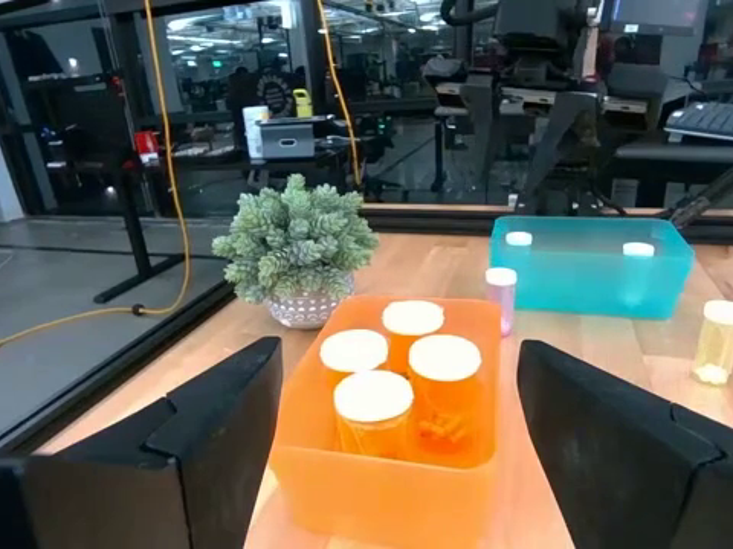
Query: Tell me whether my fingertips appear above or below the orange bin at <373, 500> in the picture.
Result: Above
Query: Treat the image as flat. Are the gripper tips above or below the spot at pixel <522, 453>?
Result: Above
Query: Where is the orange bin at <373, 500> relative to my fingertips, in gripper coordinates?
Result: Left 0.003 metres; down 0.139 metres; forward 0.103 metres
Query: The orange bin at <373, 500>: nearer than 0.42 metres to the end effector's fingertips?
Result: Yes
